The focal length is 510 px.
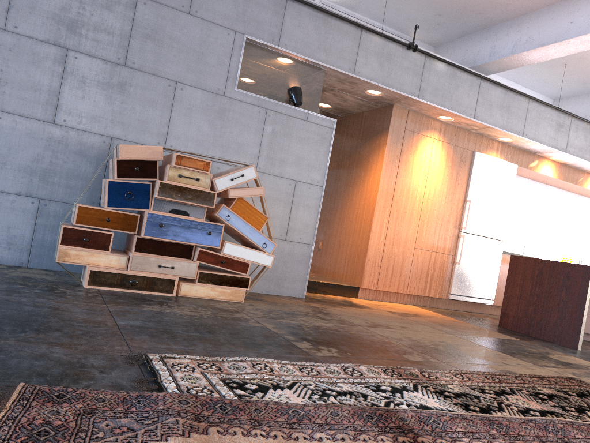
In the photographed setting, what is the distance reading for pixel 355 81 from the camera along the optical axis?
632 centimetres

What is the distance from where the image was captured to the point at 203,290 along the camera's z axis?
183 inches

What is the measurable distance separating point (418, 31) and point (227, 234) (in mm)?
4439

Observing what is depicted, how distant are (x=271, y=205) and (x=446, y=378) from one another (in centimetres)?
316

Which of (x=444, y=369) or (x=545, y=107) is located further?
(x=545, y=107)

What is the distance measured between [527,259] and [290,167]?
3258mm

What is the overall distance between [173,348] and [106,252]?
185 centimetres

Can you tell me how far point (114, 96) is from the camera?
4.89 m

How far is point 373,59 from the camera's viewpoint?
245 inches

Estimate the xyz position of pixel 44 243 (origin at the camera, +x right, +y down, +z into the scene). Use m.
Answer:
(-2.51, 0.10, 4.70)

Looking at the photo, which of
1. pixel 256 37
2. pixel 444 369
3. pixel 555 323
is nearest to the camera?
pixel 444 369

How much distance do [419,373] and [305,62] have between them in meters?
4.06

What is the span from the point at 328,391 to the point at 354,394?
0.15 m

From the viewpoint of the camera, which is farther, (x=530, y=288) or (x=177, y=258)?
(x=530, y=288)

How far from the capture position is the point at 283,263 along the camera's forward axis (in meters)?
5.86

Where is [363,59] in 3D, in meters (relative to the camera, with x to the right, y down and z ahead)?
(0.57, -2.08, 6.16)

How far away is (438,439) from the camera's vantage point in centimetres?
200

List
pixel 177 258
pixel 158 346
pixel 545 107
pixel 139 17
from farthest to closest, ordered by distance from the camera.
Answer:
pixel 545 107 → pixel 139 17 → pixel 177 258 → pixel 158 346

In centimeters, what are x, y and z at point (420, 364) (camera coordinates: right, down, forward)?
(71, 90, 351)

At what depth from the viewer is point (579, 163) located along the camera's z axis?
851 cm

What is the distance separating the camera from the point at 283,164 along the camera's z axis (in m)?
5.76

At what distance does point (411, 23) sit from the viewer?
727 cm

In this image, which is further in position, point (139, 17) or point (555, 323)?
point (555, 323)
